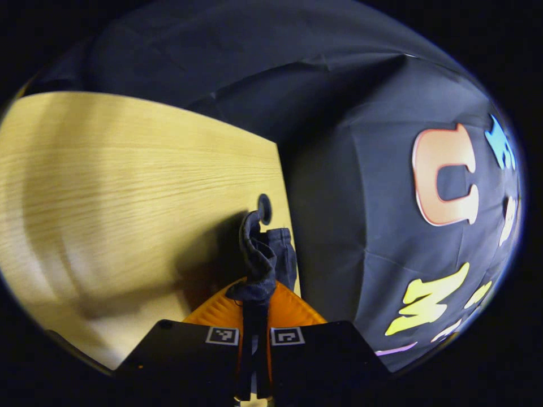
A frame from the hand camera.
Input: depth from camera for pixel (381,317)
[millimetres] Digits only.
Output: 374
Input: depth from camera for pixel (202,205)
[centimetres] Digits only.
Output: 15.8
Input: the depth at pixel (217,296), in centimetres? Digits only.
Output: 10.4
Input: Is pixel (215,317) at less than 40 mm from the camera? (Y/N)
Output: N
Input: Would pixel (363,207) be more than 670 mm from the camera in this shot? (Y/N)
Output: N
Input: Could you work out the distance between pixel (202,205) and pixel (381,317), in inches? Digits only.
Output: 24.1
